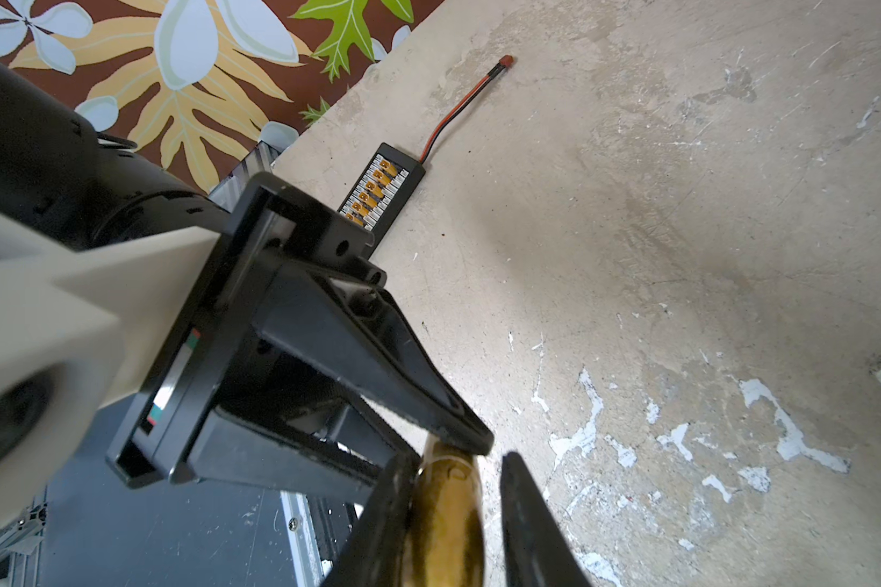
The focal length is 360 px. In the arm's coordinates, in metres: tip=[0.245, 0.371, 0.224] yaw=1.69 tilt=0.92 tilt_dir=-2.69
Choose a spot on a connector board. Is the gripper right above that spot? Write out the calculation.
Connector board: pixel (385, 192)
Spot straight below the gripper: (454, 473)
Gap right in the picture ≈ -0.168 m
Gap up in the picture ≈ 0.238 m
Picture right, in the arm's axes = (cos(yaw), sin(yaw)) = (cos(1.69), sin(1.69)) = (-0.119, 0.993)
Picture up, in the arm's axes = (-sin(yaw), cos(yaw)) = (-0.993, -0.119)
Move = gap right × picture right + gap up × picture up = -0.168 × (-0.119, 0.993) + 0.238 × (-0.993, -0.119) = (-0.216, -0.195) m
New position = tip + move = (0.245, 0.371) + (-0.216, -0.195) = (0.029, 0.176) m
Length of the move = √((-0.216)² + (-0.195)²) = 0.291 m
Lined up (within 0.02 m)? 0.291 ≥ 0.02, so no
